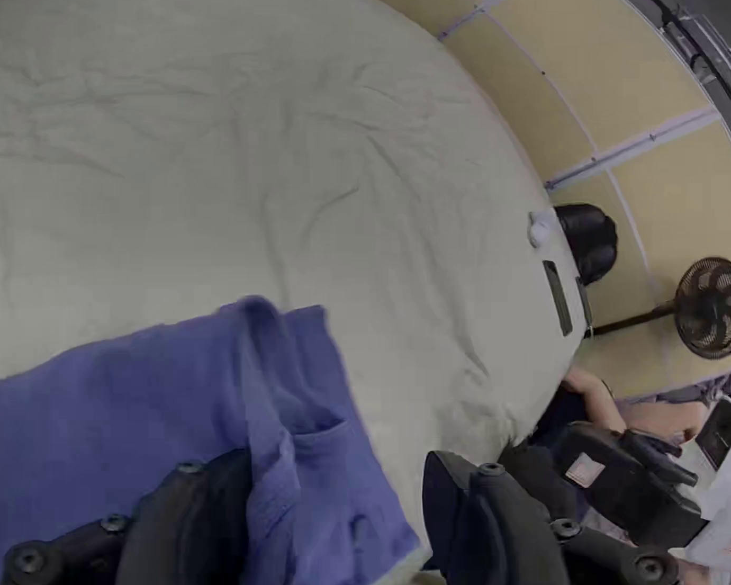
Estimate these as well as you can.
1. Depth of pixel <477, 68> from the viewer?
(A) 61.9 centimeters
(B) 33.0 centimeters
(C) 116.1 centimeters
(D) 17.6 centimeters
C
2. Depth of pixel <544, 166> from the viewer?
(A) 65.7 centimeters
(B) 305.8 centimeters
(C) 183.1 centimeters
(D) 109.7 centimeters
D
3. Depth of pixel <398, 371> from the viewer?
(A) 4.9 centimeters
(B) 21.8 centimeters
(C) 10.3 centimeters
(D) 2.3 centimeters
B
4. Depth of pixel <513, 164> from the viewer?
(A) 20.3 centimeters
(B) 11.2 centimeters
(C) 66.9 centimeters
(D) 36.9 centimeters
C
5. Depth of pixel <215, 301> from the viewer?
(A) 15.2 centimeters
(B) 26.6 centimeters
A
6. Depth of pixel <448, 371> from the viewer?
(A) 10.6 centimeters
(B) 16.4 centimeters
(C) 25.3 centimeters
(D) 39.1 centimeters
C
